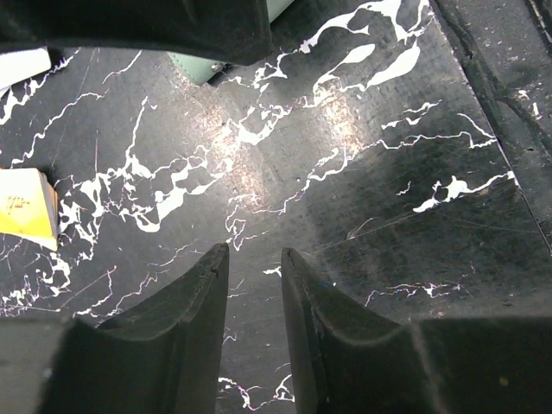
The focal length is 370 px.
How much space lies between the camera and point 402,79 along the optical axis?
17.7 cm

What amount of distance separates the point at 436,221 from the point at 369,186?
37 millimetres

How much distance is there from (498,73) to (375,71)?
56 mm

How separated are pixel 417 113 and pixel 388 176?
0.107 ft

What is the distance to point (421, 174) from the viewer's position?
184 mm

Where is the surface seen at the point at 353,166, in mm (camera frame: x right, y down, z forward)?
(40, -21, 195)

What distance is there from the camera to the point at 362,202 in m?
0.20

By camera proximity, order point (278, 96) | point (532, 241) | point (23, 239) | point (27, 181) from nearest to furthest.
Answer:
point (532, 241) → point (278, 96) → point (27, 181) → point (23, 239)

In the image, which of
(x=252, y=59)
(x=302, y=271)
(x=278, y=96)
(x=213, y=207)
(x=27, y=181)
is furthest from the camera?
(x=27, y=181)

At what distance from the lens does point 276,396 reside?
0.827 ft

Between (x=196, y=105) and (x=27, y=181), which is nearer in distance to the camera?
(x=196, y=105)

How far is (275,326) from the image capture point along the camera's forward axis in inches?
9.38

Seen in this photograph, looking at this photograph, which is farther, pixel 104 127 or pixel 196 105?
pixel 104 127

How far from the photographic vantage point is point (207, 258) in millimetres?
124

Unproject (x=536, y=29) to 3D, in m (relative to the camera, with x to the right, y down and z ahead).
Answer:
(0.114, -0.077, 0.168)

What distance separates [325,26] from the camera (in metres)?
0.18

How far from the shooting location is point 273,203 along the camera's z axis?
21.8cm

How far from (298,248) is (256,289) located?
42 mm

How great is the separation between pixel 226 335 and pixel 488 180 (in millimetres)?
184

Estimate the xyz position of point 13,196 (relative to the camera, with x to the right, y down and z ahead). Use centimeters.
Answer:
(-21.3, -0.8, 29.1)

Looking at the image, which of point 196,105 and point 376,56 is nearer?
point 376,56

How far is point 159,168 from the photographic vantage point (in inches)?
9.54

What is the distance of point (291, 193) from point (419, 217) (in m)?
0.07
